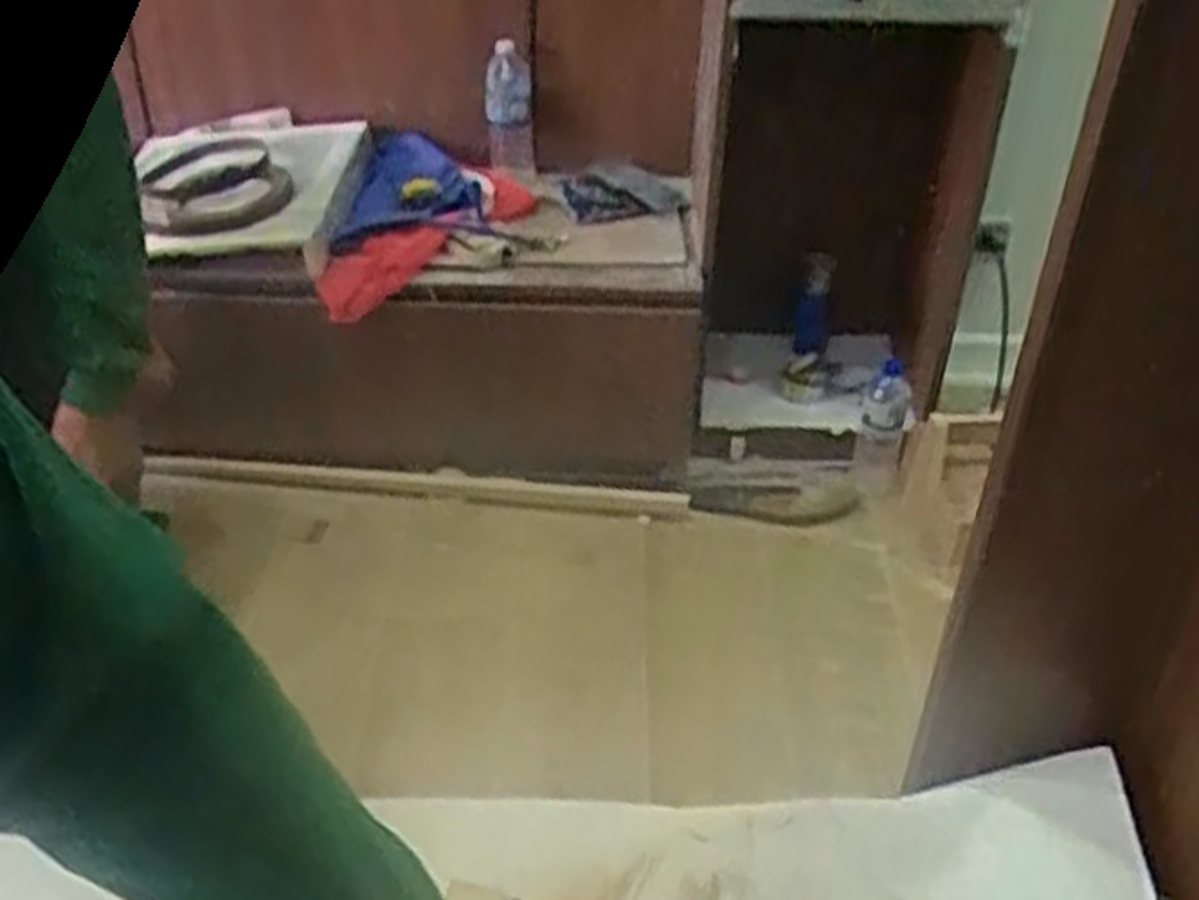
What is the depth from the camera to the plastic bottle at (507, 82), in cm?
180.8
